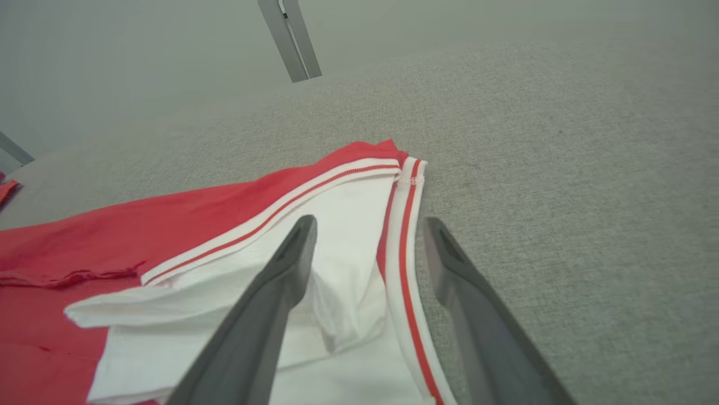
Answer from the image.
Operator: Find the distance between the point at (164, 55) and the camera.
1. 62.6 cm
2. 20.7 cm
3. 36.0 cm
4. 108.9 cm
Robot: 1
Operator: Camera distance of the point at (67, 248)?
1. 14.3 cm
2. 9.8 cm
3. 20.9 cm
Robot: 3
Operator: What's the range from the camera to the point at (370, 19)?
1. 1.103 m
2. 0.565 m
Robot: 2
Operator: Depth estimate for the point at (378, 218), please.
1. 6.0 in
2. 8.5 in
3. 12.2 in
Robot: 1
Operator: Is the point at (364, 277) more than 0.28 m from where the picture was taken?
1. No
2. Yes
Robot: 1
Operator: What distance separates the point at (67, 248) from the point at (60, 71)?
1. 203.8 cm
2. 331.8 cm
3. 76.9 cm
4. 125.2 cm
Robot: 3
